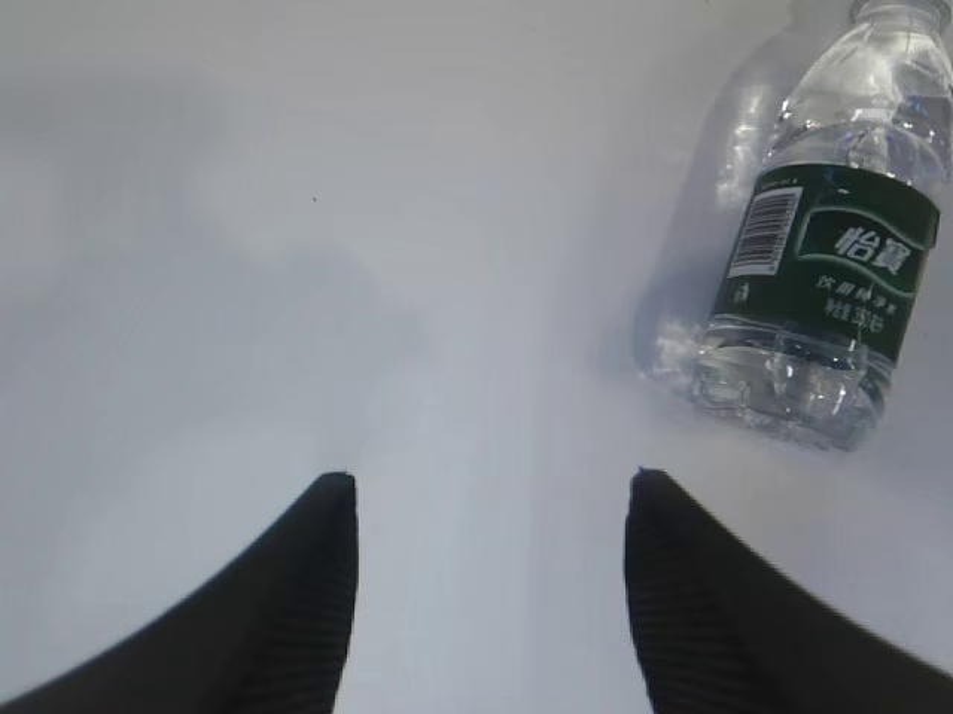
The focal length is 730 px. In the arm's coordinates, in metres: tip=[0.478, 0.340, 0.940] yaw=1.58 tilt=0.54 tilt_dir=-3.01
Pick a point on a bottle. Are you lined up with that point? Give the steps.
Bottle: pixel (798, 350)
Where the gripper would land: (513, 487)
Offset right in the image ≈ 0.089 m
Offset up in the image ≈ 0.045 m
Image right, in the arm's axes = (cos(yaw), sin(yaw)) = (cos(1.58), sin(1.58)) = (-0.009, 1.000)
Image up, in the arm's axes = (-sin(yaw), cos(yaw)) = (-1.000, -0.009)
Move = offset right * image right + offset up * image up = 0.089 * (-0.009, 1.000) + 0.045 * (-1.000, -0.009) = (-0.046, 0.089) m
New position = tip + move = (0.478, 0.340) + (-0.046, 0.089) = (0.432, 0.429) m
Distance to move = sqrt((-0.046)^2 + 0.089^2) = 0.100 m
Lined up (within 0.02 m)? 0.100 >= 0.02, so no
